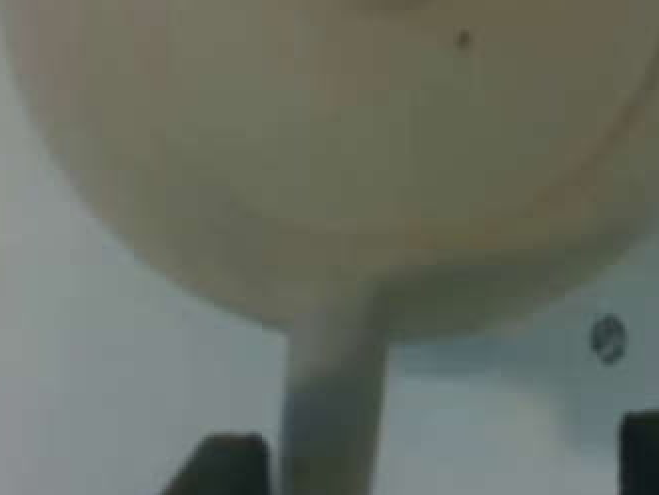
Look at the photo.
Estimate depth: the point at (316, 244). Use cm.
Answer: 18.2 centimetres
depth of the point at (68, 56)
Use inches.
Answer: 7.1 inches
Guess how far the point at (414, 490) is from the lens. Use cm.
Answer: 20.0 centimetres
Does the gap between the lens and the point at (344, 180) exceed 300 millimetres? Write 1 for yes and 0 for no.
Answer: 0
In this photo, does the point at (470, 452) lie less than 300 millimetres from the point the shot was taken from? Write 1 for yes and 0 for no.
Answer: 1
